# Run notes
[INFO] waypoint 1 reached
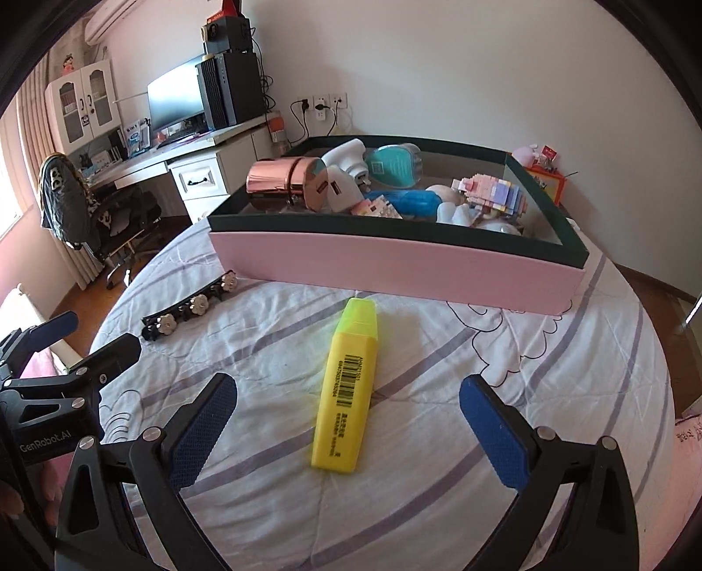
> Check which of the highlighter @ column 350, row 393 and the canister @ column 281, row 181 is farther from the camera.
The canister
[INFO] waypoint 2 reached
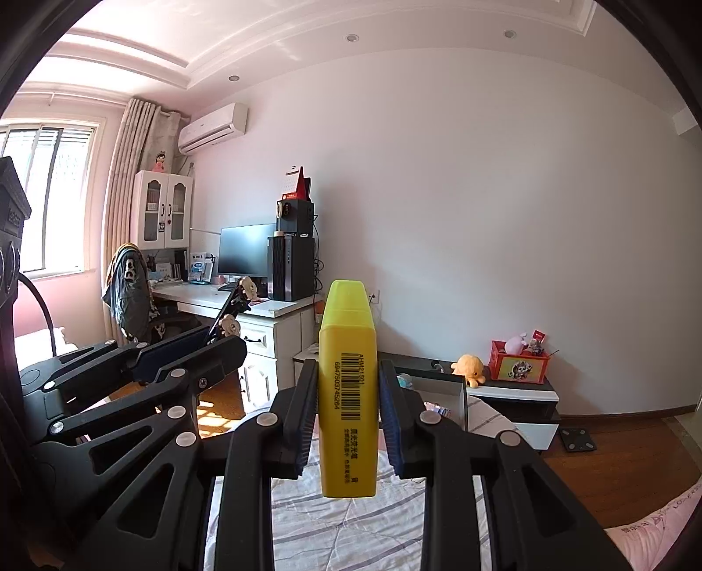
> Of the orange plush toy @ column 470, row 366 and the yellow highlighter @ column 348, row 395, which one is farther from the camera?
The orange plush toy
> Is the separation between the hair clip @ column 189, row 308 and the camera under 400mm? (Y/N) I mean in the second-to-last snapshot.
Y
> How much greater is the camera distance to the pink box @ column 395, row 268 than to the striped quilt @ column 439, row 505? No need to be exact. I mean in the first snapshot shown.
80mm
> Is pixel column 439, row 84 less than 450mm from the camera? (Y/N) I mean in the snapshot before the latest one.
N
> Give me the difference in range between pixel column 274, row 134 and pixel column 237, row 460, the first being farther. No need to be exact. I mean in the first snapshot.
1008mm
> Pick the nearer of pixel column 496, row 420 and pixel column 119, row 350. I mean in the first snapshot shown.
Pixel column 496, row 420
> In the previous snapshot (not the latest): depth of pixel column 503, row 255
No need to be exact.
143mm
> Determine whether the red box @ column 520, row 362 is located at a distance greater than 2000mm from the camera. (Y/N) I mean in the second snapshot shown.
N
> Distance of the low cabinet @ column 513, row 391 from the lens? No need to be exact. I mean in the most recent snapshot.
1132mm
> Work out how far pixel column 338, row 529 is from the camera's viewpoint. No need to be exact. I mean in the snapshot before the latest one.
89mm
